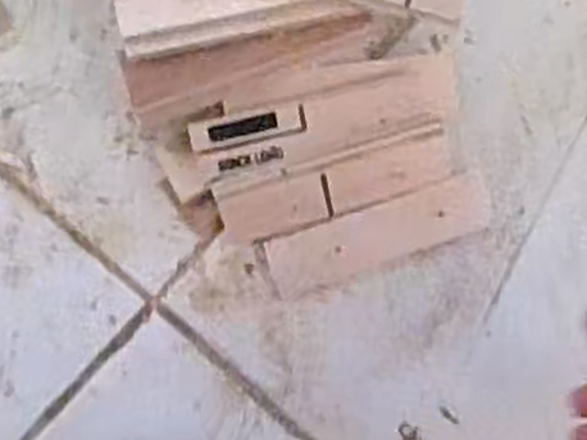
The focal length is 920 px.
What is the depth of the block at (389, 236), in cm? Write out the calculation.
Endpoints: (267, 276), (488, 199)
Physical size ≈ 12.4 cm
Apparent size = √((488 - 267)² + (276 - 199)²) = 234 px
Distance = focal length × physical size / apparent size = 920 × 12.4 / 234 = 48.8 cm
